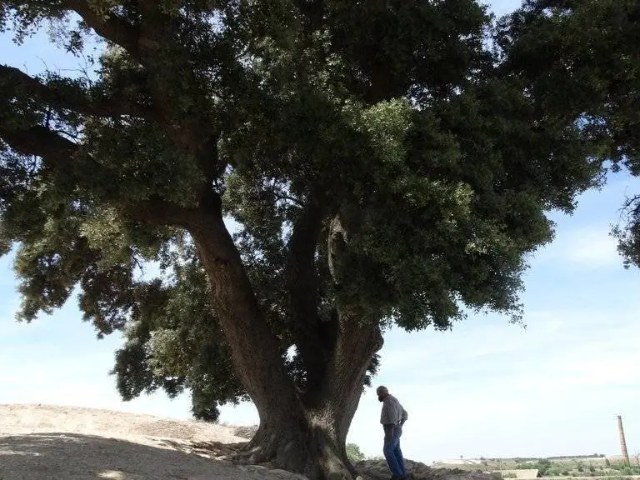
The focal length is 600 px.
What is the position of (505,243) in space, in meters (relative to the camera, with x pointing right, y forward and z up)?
(2.75, 8.90, -0.06)

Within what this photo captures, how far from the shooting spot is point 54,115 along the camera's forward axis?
33.2 feet

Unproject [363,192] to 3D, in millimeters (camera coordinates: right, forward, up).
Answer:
(729, 10008, 783)

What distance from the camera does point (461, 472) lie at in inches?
484

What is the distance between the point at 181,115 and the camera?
399 inches

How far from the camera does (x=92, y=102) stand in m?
10.3

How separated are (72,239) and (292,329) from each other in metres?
6.22

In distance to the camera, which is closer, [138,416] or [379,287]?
[379,287]

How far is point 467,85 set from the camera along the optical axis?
1120 cm

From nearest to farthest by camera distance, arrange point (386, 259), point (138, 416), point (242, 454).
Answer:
point (386, 259)
point (242, 454)
point (138, 416)

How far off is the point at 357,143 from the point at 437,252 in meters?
2.12

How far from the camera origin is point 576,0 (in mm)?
11485

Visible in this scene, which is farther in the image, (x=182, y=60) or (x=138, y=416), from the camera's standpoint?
(x=138, y=416)

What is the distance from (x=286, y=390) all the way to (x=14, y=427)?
18.3 feet

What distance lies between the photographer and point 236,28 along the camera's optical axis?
34.2 feet

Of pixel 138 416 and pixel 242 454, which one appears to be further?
pixel 138 416

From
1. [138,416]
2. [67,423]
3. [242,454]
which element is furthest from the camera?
[138,416]

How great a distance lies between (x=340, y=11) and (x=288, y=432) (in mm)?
8053

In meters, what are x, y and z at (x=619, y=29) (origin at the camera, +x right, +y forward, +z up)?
(5.34, 10.67, 3.75)

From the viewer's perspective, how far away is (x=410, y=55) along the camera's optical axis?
1142 centimetres

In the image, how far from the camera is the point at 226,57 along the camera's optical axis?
1039cm

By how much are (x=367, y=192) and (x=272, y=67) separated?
310 centimetres

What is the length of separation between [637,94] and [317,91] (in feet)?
19.6
